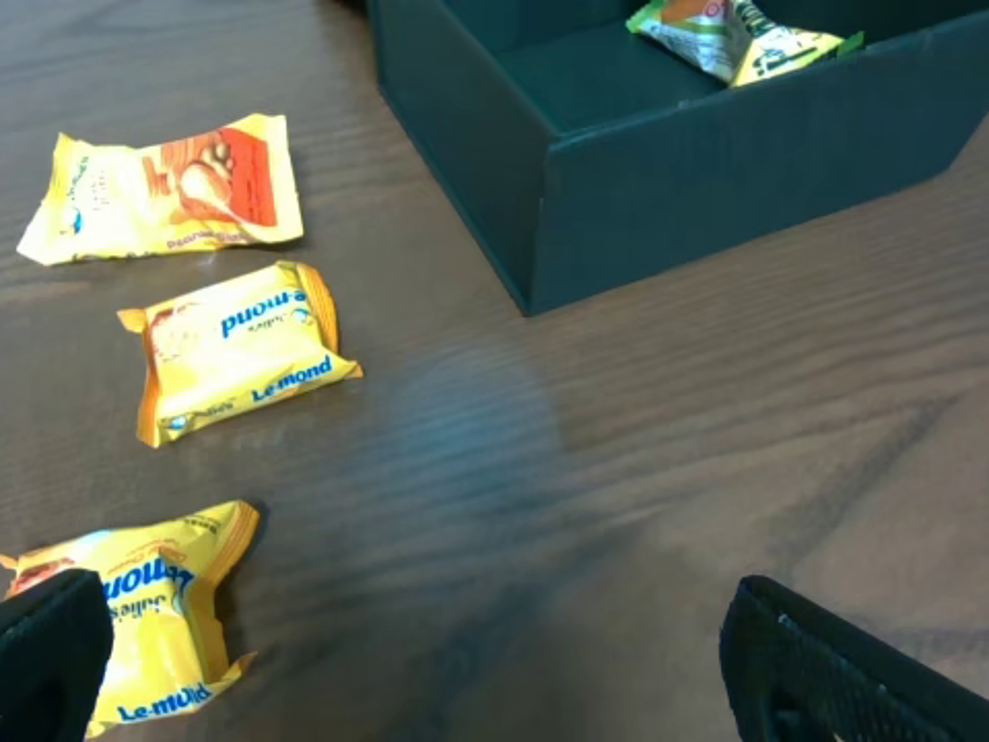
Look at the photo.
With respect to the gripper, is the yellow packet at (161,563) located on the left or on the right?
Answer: left
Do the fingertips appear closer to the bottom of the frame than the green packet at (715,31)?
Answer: yes
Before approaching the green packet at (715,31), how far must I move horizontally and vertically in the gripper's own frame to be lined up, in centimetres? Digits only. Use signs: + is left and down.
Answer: [-15.2, -7.9]
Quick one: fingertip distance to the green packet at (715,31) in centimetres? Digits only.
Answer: 34.6
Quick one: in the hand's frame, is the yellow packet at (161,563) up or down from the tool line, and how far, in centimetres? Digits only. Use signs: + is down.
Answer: 5.8
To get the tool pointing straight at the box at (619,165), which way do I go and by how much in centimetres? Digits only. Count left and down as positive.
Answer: [-6.6, -3.8]
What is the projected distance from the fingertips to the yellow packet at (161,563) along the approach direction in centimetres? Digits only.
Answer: 7.4
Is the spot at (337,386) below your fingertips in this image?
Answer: no
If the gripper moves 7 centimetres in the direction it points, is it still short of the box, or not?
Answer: yes
